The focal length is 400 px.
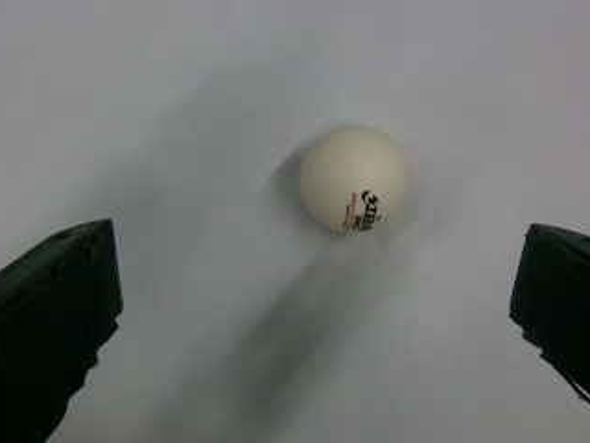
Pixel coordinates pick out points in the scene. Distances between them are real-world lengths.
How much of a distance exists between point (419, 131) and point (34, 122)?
0.557ft

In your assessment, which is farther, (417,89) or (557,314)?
(417,89)

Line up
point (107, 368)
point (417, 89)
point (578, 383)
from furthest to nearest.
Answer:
point (417, 89), point (107, 368), point (578, 383)

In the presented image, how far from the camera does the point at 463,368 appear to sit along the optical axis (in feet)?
0.527

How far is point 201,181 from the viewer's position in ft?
0.556

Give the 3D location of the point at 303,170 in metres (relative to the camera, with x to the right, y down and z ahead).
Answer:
(0.003, -0.019, 0.147)

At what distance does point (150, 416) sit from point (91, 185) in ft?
0.320

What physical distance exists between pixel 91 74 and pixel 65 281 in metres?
0.142

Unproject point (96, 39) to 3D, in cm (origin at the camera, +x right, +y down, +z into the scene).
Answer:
(-9.1, -8.3, 17.9)

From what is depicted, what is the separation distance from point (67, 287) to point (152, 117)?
12.2 centimetres

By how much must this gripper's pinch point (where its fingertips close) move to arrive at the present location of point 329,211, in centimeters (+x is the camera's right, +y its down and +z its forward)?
(0.7, -1.1, 2.6)

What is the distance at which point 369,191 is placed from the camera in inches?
5.24

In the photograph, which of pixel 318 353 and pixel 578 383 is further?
pixel 318 353

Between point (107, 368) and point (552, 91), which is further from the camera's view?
point (552, 91)

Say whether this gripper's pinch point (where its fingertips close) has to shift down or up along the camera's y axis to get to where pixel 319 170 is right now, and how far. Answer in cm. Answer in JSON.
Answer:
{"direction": "up", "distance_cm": 2.5}

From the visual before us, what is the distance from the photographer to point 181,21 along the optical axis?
18.2 cm

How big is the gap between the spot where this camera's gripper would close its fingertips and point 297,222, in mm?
55

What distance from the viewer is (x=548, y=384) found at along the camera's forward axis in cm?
16.1

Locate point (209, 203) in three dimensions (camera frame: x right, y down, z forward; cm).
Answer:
(-3.6, -0.7, 16.8)

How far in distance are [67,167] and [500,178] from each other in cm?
18.6

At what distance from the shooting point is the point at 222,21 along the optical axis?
0.598 ft

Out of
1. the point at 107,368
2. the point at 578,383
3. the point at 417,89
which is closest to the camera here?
the point at 578,383

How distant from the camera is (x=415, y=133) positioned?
0.176 m

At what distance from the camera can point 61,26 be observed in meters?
0.180

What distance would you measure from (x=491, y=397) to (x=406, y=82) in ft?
0.445

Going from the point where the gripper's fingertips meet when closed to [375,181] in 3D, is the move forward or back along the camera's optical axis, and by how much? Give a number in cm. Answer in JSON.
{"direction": "forward", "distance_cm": 2.0}

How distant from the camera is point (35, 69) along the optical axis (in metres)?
0.176
